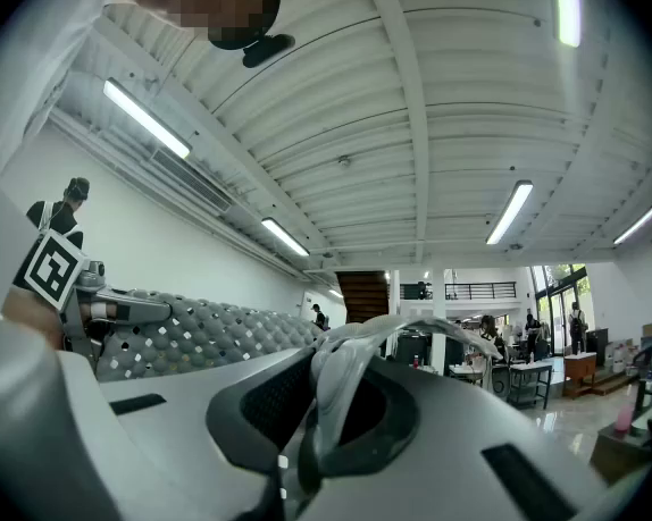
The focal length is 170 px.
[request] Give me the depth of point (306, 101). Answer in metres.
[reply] 1.09
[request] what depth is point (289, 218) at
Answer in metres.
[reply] 2.74
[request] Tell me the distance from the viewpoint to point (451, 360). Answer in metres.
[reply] 2.40
